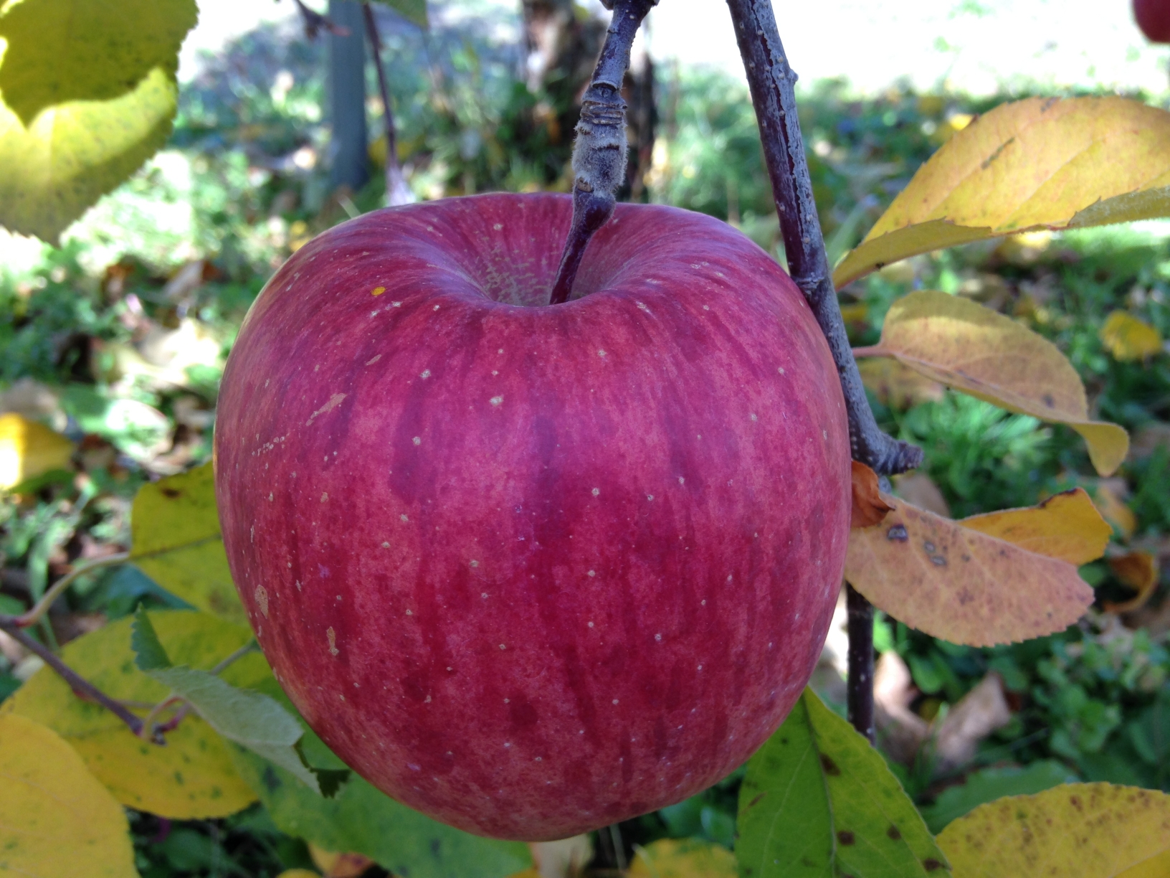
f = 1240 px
Verify: width of the red apple at (534, 503) > 5 cm? yes
Can you estimate how far the yellow leaf at (996, 365) is from the red apple at (534, 503)? about 9.5 cm
Give me the range from the camera to the yellow leaf at (996, 365). about 20.4 cm
